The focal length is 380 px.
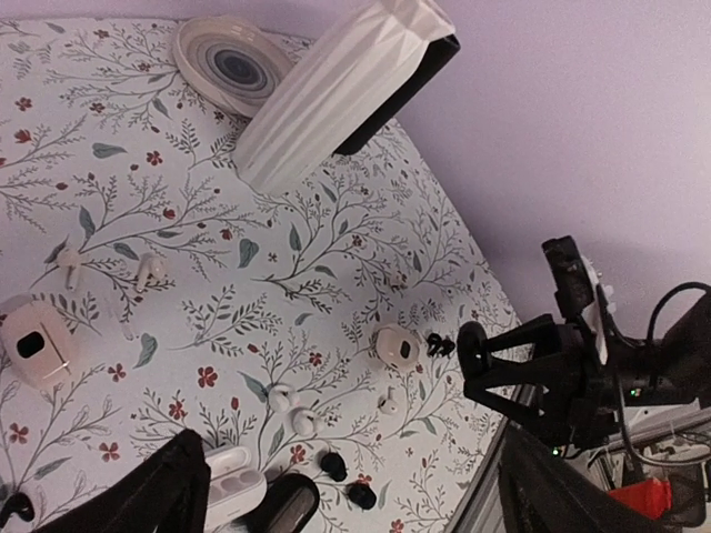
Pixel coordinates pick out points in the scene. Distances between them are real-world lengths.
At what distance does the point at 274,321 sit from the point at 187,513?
24.6cm

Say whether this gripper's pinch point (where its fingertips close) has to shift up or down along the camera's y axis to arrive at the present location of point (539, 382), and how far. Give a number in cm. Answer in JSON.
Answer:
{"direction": "down", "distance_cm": 3.2}

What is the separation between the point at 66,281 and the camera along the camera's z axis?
0.703 feet

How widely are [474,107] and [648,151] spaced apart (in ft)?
1.072

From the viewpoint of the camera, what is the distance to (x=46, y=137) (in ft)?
0.774

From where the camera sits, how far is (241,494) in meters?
0.209

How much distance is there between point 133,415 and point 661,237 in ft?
2.477

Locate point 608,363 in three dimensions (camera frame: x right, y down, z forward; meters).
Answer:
(0.190, 0.076, 0.231)

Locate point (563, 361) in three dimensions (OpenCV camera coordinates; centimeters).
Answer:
(14.7, 7.0, 23.0)

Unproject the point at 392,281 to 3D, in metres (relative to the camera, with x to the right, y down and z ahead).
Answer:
(0.048, 0.024, 0.451)

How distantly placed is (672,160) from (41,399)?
2.692 ft

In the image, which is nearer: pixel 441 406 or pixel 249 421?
pixel 249 421

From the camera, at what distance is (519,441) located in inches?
3.32

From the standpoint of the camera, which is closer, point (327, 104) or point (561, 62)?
point (327, 104)

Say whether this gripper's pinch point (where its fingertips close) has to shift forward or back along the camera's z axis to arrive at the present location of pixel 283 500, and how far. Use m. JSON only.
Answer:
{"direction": "forward", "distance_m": 0.135}

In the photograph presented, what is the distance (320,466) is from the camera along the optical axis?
28.0cm

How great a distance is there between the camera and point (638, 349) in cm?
22.9

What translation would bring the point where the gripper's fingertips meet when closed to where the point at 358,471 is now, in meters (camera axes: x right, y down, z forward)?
(0.005, 0.136, 0.210)

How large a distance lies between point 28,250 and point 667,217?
82.2 centimetres

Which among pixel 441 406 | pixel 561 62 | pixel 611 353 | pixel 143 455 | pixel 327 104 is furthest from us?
pixel 561 62

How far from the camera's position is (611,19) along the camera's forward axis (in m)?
0.439

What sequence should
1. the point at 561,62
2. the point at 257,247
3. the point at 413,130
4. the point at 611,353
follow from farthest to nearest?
the point at 413,130 > the point at 561,62 > the point at 257,247 > the point at 611,353

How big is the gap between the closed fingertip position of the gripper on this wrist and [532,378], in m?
0.191

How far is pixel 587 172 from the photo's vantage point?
1.827ft

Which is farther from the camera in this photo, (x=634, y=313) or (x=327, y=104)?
(x=634, y=313)

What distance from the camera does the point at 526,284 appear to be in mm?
684

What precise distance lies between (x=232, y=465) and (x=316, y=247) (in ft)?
0.766
